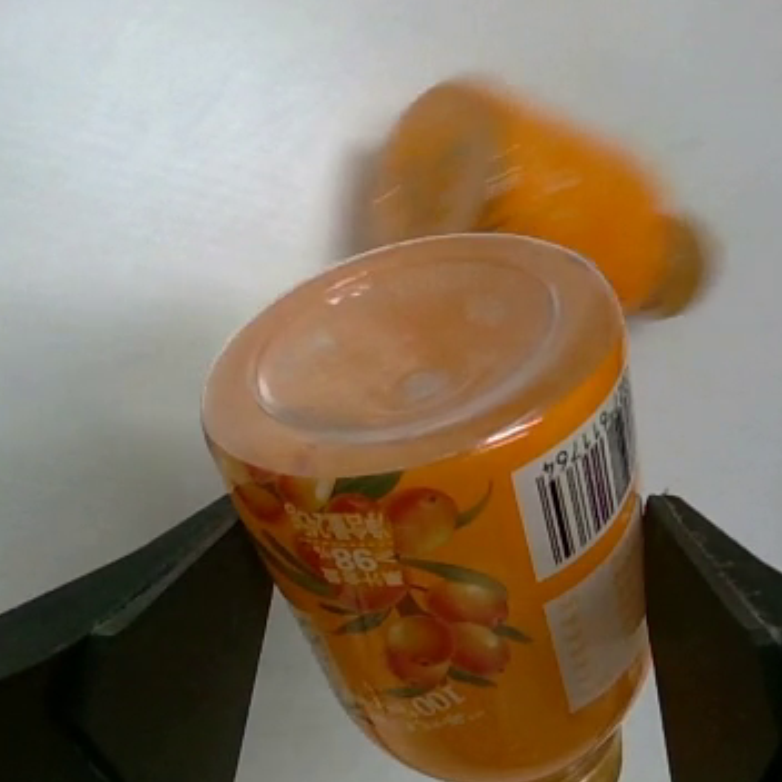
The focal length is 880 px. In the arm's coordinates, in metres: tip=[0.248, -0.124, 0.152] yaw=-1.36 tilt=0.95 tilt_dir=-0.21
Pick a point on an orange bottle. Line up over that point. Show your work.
Orange bottle: pixel (420, 427)
Going straight down, the gripper lands at: (458, 510)
Offset right in the picture: about -0.024 m
Offset up in the picture: about 0.016 m
Picture right, in the arm's axes = (cos(yaw), sin(yaw)) = (cos(-1.36), sin(-1.36)) = (0.209, -0.978)
Picture up, in the arm's axes = (-sin(yaw), cos(yaw)) = (0.978, 0.209)
Move = offset right * picture right + offset up * picture up = -0.024 * (0.209, -0.978) + 0.016 * (0.978, 0.209) = (0.011, 0.027) m
Target = tip + move = (0.248, -0.124) + (0.011, 0.027) = (0.259, -0.097) m
Length of the move = sqrt(0.011^2 + 0.027^2) = 0.029 m
Lined up to begin with (within 0.02 m)? 0.029 >= 0.02, so no
